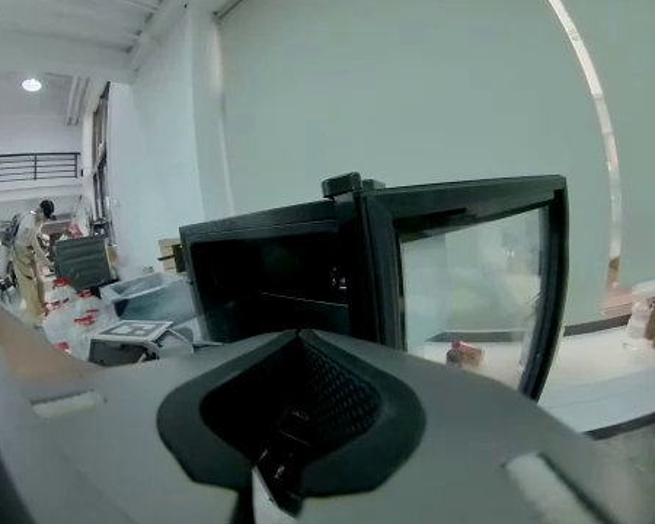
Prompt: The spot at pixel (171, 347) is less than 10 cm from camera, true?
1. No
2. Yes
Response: 1

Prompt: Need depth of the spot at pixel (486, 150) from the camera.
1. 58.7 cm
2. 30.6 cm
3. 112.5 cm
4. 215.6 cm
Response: 1

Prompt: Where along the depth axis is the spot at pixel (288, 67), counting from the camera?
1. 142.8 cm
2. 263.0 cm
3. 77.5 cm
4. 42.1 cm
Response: 3

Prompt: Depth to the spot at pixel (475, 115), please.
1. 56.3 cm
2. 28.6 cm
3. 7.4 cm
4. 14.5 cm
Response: 1

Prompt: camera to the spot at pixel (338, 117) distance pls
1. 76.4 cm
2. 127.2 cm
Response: 1

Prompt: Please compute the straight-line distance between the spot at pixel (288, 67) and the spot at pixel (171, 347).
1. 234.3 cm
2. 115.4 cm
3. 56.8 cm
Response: 2

